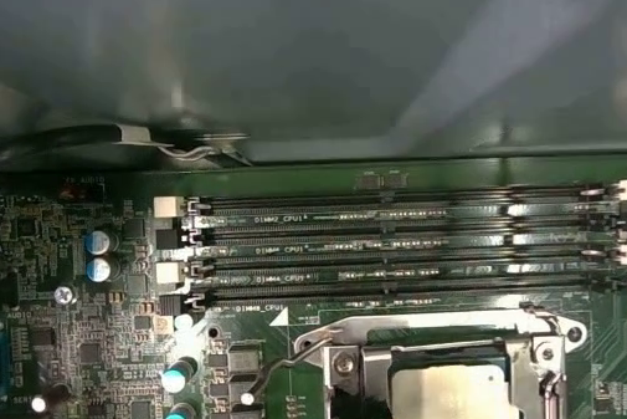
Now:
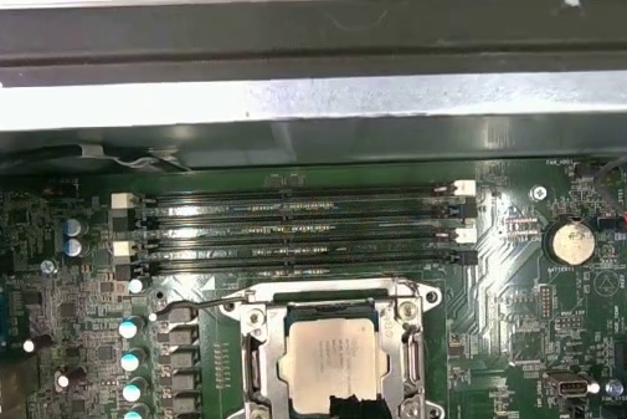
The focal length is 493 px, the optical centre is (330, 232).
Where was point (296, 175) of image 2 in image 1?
[397, 173]
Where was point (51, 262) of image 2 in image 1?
[68, 289]
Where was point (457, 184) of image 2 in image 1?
[623, 185]
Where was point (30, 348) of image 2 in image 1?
[40, 407]
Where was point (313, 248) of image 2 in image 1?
[420, 269]
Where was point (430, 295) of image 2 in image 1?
[572, 332]
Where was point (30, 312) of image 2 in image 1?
[40, 356]
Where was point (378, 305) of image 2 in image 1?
[509, 346]
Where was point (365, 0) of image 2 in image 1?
out of view
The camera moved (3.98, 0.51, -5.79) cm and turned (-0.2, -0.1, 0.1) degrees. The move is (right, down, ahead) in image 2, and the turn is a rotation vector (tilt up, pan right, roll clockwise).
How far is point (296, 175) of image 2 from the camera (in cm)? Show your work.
Same point in image 1: (397, 173)
Lens distortion: small
With the camera's turn undone = (397, 173) rotated by (0.2, 0.1, -0.1) degrees = (398, 171)
Disparity in x = 398 - 296 = 102 px
Pixels from centre = 398 - 330 = 68 px
Depth = (focal length * move right - pixels from centre * move ahead) / disparity = (493 * 3.98 - 68 * (-5.79)) / 102 = (1962.14 - (-393.72)) / 102 = 2355.86 / 102 = 23.1 cm
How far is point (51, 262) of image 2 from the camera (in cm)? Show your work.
Same point in image 1: (68, 289)
Lens distortion: small
With the camera's turn undone = (68, 289) rotated by (0.2, 0.1, -0.1) degrees = (69, 288)
Disparity in y = 288 - 262 = 26 px
Pixels from centre = 288 - 232 = 56 px
Depth = (focal length * move down - pixels from centre * move ahead) / disparity = (493 * 0.51 - 56 * (-5.79)) / 26 = (251.43 - (-324.24)) / 26 = 575.67 / 26 = 22.1 cm
